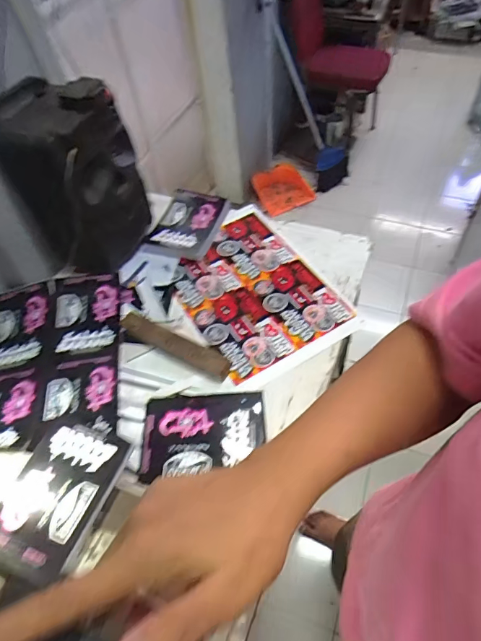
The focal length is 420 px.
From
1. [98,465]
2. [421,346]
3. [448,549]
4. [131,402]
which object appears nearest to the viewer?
[448,549]

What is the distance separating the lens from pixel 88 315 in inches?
37.69

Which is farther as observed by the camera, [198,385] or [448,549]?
[198,385]

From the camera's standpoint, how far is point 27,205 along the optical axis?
89.2cm

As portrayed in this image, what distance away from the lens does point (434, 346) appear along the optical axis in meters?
0.34

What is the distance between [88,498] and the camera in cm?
65.8

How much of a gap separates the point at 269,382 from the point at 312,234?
465 mm

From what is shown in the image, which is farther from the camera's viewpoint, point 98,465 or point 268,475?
point 98,465

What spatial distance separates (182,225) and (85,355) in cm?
41.8

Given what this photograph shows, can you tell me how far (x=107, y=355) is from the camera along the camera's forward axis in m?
0.88

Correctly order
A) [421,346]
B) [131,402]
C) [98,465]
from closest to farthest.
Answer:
[421,346], [98,465], [131,402]

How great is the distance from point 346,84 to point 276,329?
2148mm

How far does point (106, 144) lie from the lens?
88.4cm

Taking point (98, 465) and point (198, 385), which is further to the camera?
point (198, 385)

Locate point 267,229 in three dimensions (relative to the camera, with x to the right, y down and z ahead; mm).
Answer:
(74, -239, 1126)

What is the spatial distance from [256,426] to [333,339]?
0.26 metres

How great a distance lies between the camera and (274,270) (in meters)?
1.01

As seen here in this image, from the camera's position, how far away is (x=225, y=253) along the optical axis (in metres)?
1.06

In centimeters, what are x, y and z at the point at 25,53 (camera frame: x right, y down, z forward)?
(-41.0, -51.2, 86.8)

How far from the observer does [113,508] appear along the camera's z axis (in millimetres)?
652

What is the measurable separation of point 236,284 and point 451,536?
77.5 centimetres

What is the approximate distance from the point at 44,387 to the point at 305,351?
516 millimetres

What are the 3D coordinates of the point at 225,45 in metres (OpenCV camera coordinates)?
(-0.056, -1.115, 1.765)
